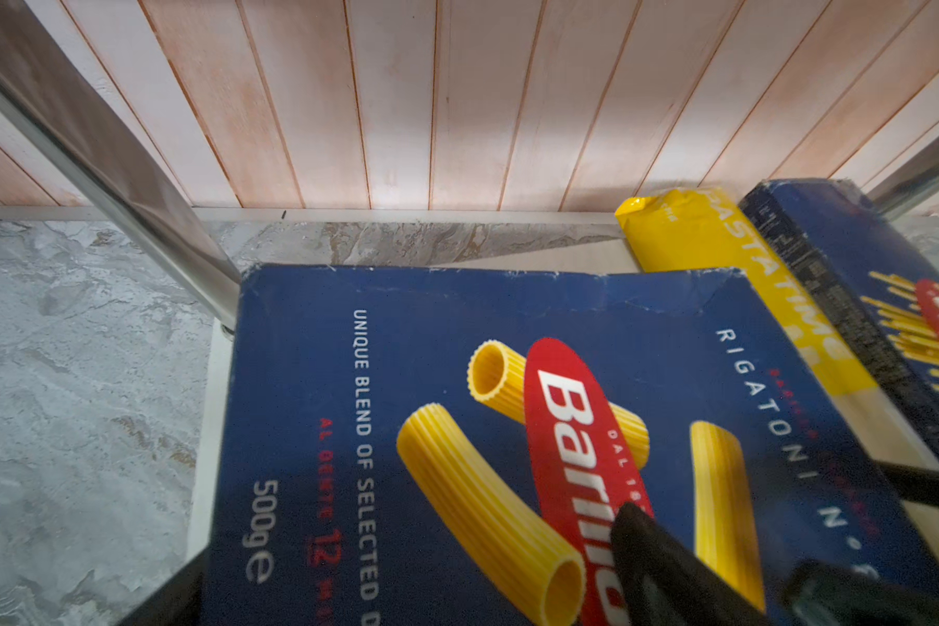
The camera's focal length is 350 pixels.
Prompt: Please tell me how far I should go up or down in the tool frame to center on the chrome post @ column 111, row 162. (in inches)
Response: The up/down move of the end effector in its own frame that lines it up with the chrome post @ column 111, row 162 is 3.2 in up.

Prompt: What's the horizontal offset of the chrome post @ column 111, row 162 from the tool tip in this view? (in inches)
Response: Maybe 4.3 in left.

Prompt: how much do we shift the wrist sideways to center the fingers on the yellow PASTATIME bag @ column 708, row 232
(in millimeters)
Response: Roughly 179 mm right for the yellow PASTATIME bag @ column 708, row 232.

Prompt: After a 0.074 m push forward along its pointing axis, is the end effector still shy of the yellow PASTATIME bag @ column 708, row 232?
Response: yes

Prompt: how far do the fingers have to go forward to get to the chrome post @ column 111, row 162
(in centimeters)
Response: 7.0 cm from the fingertips.

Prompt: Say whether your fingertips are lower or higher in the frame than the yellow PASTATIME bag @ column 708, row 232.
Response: In the frame, the fingertips appear lower than the yellow PASTATIME bag @ column 708, row 232.

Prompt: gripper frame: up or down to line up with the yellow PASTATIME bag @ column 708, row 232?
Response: In the tool frame, the vertical direction toward the yellow PASTATIME bag @ column 708, row 232 is up.

